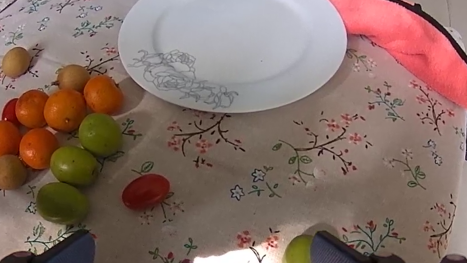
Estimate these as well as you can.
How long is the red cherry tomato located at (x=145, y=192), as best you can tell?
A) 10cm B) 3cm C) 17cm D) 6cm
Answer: B
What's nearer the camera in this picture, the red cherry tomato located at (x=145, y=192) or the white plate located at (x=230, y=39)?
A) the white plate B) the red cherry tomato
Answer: B
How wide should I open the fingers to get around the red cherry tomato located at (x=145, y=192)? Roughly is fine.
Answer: 2cm.
